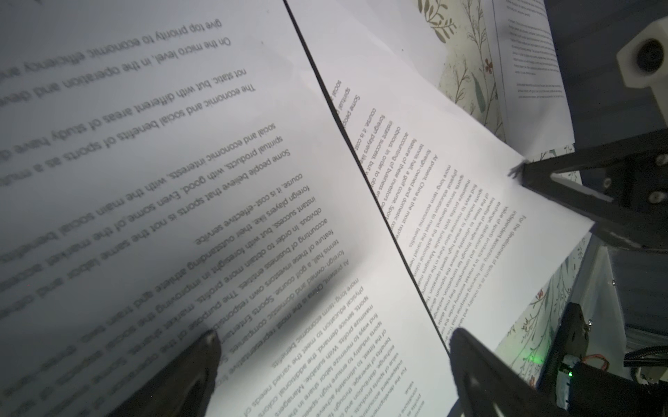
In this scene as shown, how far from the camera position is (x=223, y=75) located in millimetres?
101

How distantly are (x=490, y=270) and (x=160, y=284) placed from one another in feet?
0.710

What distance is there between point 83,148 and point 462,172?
20.6 centimetres

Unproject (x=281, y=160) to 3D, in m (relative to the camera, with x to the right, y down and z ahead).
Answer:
(-0.025, -0.022, 0.113)

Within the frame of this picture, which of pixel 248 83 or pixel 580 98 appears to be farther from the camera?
pixel 580 98

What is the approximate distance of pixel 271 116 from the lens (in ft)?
0.365

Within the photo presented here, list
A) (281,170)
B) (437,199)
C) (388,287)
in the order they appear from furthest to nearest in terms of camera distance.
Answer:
(437,199) > (388,287) > (281,170)

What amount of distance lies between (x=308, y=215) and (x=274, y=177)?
0.081 feet

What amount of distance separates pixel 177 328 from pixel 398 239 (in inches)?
4.82

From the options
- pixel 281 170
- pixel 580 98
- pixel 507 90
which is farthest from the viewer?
pixel 580 98

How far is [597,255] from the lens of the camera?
39.5 cm

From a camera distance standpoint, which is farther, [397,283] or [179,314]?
[397,283]

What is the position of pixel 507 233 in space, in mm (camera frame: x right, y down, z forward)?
(136, 19, 184)

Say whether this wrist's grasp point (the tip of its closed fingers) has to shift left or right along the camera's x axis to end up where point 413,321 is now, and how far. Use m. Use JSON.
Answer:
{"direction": "right", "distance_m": 0.054}

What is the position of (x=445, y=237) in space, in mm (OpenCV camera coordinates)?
(82, 20, 174)

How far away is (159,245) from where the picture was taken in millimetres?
88

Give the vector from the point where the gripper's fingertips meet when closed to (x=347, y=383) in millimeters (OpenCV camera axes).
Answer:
(8, 39, 35)

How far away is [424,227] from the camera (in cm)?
16.5

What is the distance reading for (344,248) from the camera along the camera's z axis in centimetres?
13.0

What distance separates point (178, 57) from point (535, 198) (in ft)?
0.773

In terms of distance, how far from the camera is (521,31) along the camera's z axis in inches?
10.48

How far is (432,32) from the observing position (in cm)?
18.2

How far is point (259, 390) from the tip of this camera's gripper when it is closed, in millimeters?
43

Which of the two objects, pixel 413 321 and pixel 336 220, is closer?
pixel 336 220

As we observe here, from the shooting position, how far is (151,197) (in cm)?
8.7

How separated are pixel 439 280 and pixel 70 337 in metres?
0.189

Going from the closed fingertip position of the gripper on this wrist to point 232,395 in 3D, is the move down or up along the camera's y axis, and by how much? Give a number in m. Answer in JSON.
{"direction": "down", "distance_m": 0.023}
